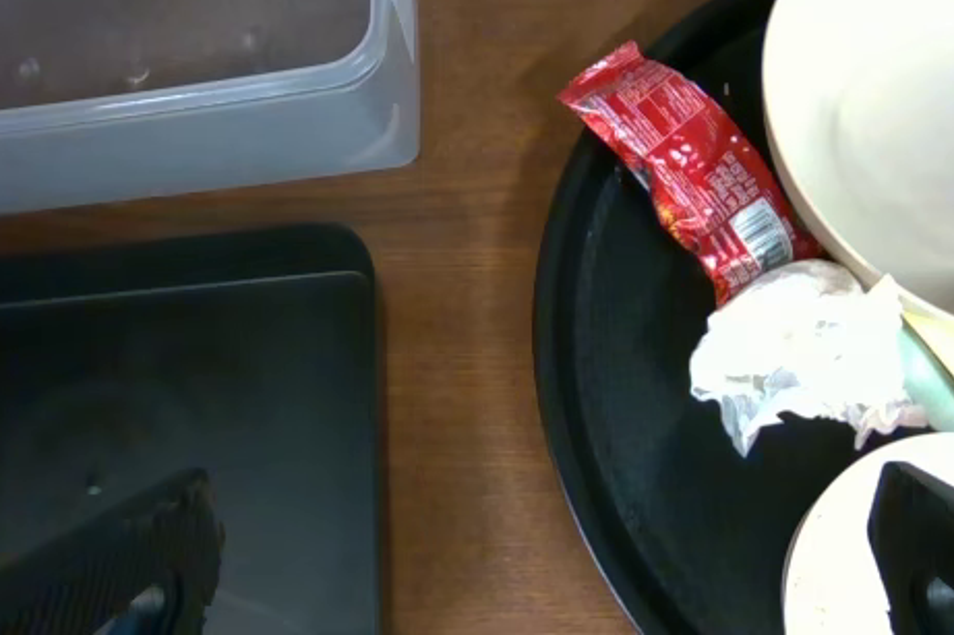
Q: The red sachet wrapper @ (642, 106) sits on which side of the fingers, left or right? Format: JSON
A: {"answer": "right"}
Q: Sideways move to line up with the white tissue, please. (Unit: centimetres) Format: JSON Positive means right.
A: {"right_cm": 9.0}
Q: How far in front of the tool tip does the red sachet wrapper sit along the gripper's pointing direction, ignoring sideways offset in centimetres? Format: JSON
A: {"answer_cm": 20.7}
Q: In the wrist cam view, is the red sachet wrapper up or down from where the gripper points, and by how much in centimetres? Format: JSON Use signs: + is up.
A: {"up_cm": 0.8}
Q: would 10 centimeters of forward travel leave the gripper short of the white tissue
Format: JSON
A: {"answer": true}
